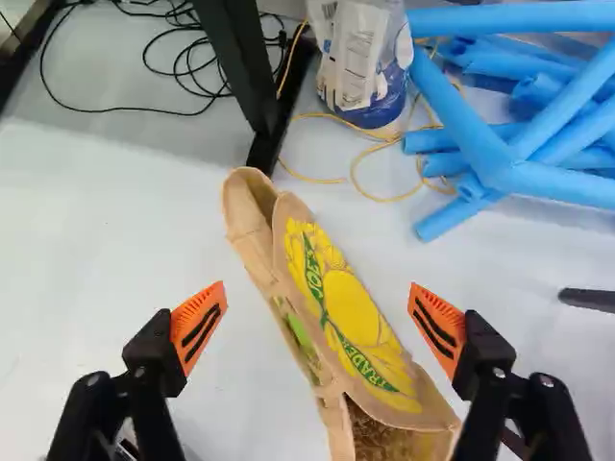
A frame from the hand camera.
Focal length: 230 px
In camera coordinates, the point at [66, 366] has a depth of 56.1 cm.
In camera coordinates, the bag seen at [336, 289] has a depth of 45.8 cm.
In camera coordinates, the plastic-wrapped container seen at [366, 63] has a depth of 47.0 cm.
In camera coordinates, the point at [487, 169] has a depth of 43.5 cm.
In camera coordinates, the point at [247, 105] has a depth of 45.2 cm.
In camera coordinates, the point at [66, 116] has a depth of 66.2 cm.
